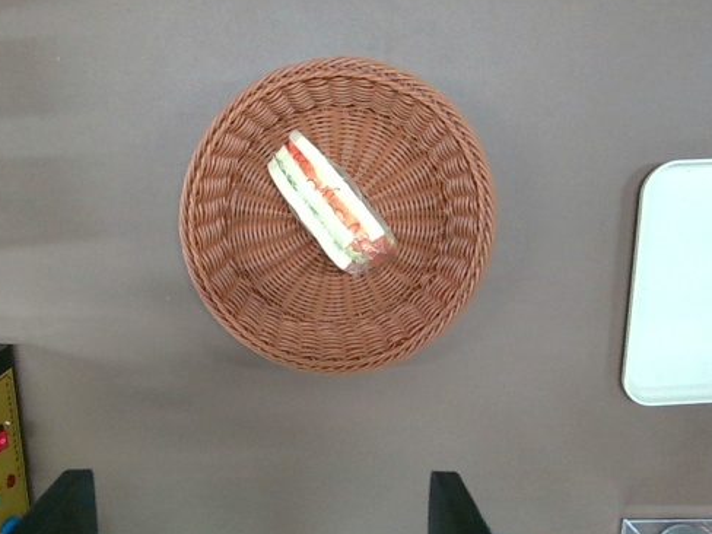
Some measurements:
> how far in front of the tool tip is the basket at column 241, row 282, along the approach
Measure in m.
0.422 m
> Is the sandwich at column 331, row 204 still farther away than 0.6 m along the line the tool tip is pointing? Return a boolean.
false
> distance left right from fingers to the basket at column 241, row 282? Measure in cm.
5.4 cm left
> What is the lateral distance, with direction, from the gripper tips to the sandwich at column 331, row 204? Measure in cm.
3.3 cm right
